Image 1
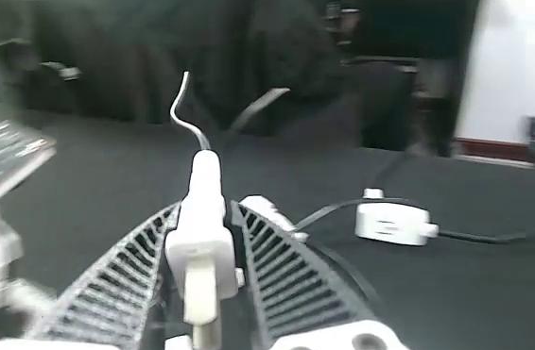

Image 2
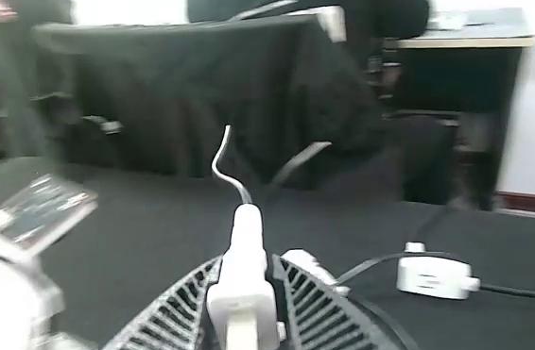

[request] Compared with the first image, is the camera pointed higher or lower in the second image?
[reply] higher
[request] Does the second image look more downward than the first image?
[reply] no
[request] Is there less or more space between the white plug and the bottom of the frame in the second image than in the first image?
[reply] less
